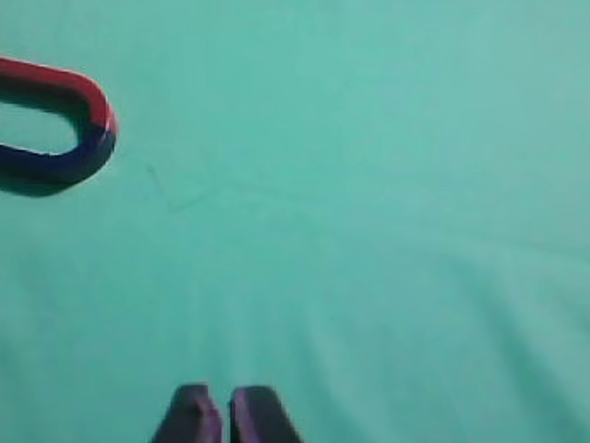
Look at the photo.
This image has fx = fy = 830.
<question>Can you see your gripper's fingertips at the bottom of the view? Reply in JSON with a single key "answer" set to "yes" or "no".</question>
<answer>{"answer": "yes"}</answer>
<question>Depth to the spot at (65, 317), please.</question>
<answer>17.3 in.</answer>
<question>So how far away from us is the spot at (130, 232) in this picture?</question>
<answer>17.9 in.</answer>
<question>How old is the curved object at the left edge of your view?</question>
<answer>Can't tell from the photo.</answer>
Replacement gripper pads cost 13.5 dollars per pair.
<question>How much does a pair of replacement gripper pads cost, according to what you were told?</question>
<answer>13.5 dollars</answer>
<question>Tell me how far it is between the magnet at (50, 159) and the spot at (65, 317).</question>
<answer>3.5 in.</answer>
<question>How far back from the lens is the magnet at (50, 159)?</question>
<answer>17.9 in.</answer>
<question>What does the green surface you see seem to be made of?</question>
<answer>It seems to be made of fabric, with soft creases in it.</answer>
